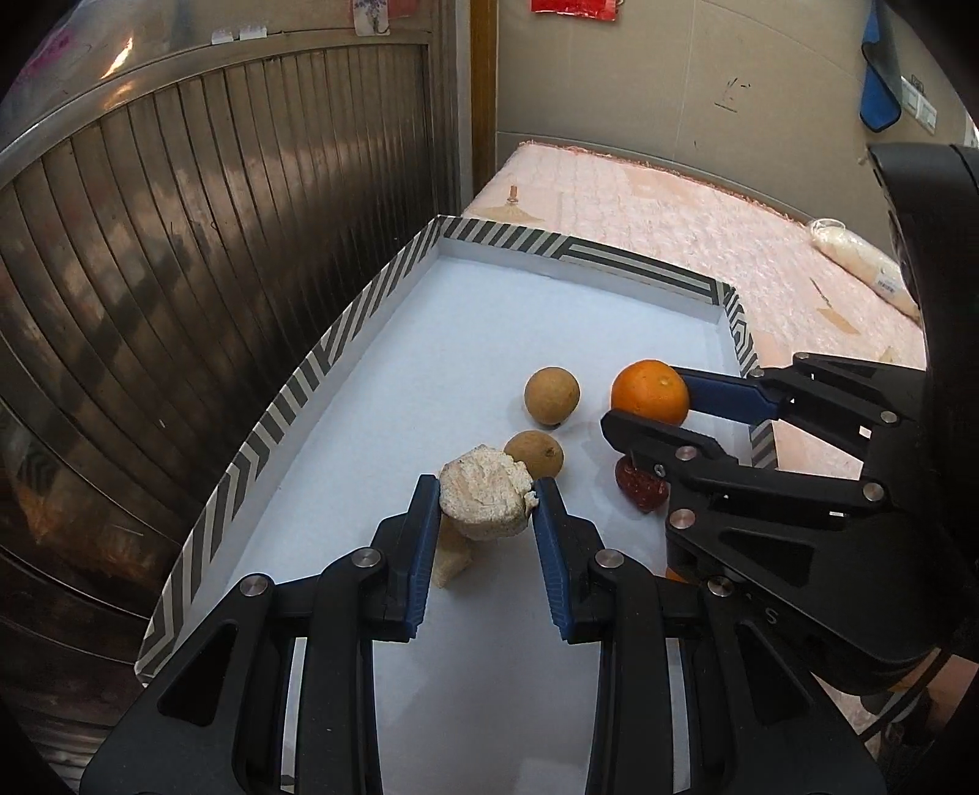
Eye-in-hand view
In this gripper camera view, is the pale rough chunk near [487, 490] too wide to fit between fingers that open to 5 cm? no
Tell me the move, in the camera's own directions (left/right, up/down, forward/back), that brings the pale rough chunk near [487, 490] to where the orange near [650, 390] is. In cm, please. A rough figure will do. right: 8, then up: 3, then forward: 5
